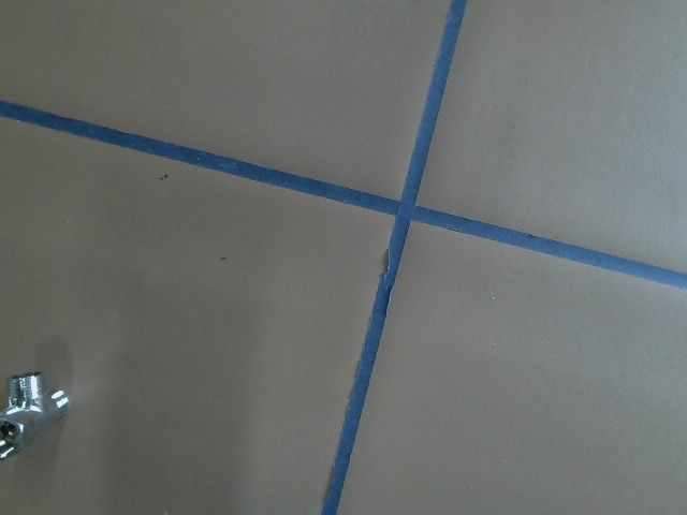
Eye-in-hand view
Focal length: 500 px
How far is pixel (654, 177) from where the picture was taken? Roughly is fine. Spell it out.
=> three hundred forty-two millimetres
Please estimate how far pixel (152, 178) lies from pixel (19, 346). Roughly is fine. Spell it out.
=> one hundred thirty-nine millimetres
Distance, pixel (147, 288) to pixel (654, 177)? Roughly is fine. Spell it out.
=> three hundred fifty-one millimetres
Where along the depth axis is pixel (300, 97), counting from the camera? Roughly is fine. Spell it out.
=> three hundred twenty-seven millimetres
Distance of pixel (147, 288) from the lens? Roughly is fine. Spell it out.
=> three hundred twenty-five millimetres
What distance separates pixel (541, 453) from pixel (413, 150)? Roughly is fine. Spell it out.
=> two hundred twenty-six millimetres
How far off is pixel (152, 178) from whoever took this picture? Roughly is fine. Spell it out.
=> three hundred twenty-three millimetres
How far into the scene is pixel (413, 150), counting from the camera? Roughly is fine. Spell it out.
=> three hundred thirty-two millimetres
